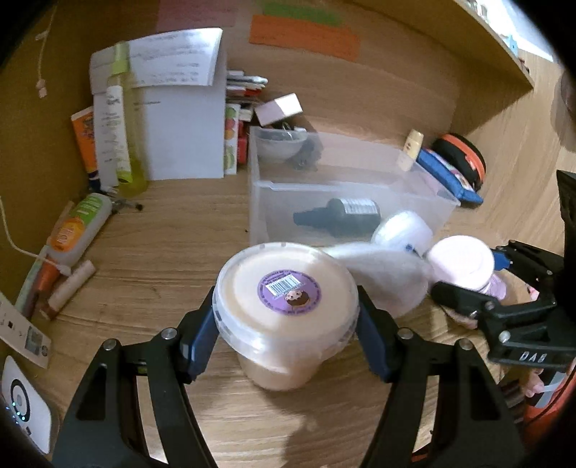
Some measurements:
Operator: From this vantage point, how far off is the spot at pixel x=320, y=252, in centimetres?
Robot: about 11.7cm
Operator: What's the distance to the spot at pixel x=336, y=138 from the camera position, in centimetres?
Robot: about 30.0cm
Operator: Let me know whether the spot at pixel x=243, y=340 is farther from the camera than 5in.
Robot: no
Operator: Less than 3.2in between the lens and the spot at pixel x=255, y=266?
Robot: no
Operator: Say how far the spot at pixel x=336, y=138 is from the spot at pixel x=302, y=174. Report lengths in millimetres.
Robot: about 80mm
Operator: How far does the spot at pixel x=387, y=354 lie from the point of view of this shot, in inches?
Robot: about 2.5in
